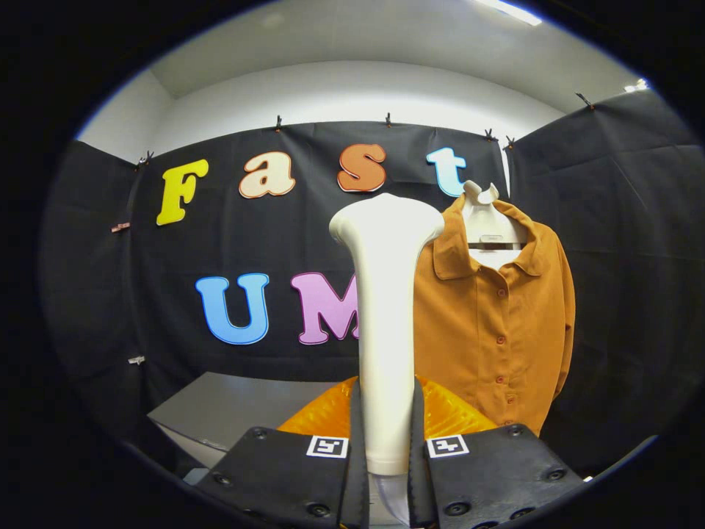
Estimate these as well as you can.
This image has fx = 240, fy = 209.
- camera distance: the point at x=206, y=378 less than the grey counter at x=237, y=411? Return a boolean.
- false
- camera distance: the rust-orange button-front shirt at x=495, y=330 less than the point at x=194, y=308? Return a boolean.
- true
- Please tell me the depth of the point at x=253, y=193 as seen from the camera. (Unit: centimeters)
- It's roughly 84.7 centimeters from the lens.
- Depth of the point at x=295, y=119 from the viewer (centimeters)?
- The camera is 88.9 centimeters from the point at x=295, y=119.
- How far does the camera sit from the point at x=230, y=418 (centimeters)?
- The camera is 33.7 centimeters from the point at x=230, y=418.
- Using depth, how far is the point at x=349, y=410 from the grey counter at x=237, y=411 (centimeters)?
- roughly 45.8 centimeters
